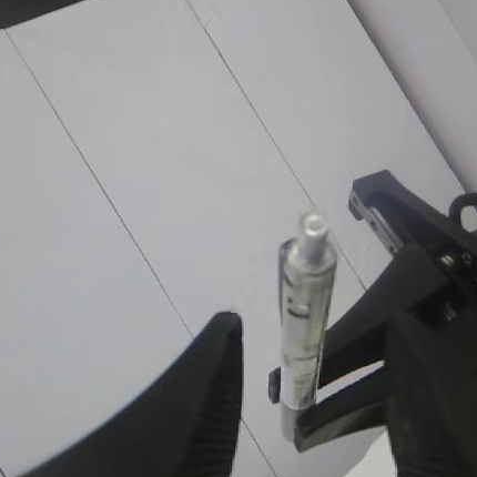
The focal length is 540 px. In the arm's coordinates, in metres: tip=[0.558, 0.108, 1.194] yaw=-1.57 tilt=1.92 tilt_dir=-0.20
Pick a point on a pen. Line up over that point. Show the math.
Pen: at (304, 317)
Where the gripper would land: (313, 350)
Error right in the picture: about 0.001 m
Error up in the picture: about 0.001 m
Picture right, in the arm's axes = (cos(yaw), sin(yaw)) = (cos(-1.57), sin(-1.57)) = (0.001, -1.000)
Picture up, in the arm's axes = (-sin(yaw), cos(yaw)) = (1.000, 0.001)
Move = error right * picture right + error up * picture up = 0.001 * (0.001, -1.000) + 0.001 * (1.000, 0.001) = (0.001, -0.001) m
New position = tip + move = (0.558, 0.108) + (0.001, -0.001) = (0.559, 0.107) m
Length of the move = sqrt(0.001^2 + (-0.001)^2) = 0.001 m
Lined up before moving (within 0.02 m)? 0.001 < 0.02, so yes
